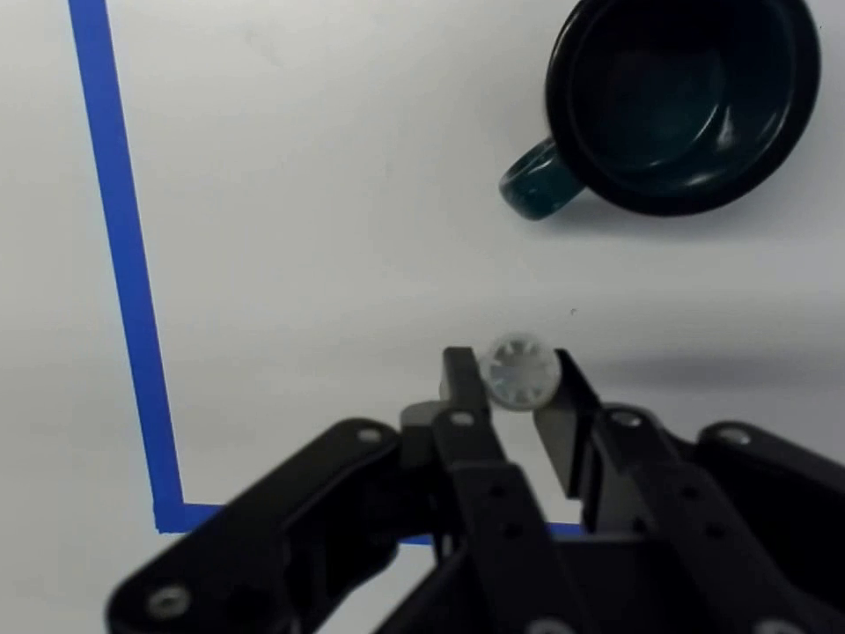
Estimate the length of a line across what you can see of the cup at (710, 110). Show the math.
Real size ≈ 10.0 cm
Edge pixels: (546, 110), (811, 110)
Apparent size = 811 - 546 = 265 px
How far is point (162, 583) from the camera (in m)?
0.085
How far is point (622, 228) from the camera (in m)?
0.358
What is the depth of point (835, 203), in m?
0.338
